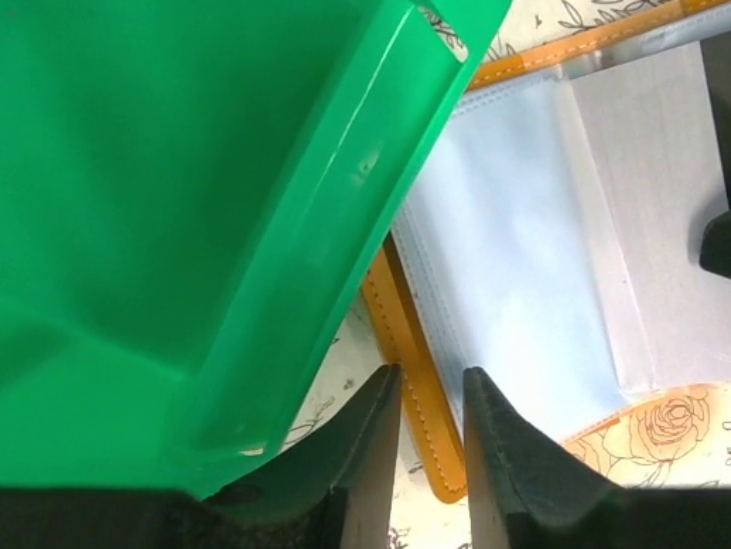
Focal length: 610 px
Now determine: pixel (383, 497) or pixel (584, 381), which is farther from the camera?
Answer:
pixel (584, 381)
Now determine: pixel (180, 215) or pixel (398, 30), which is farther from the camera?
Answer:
pixel (180, 215)
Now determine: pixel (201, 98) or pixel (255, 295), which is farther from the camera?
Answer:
pixel (201, 98)
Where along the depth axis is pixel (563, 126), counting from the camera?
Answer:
about 152 mm
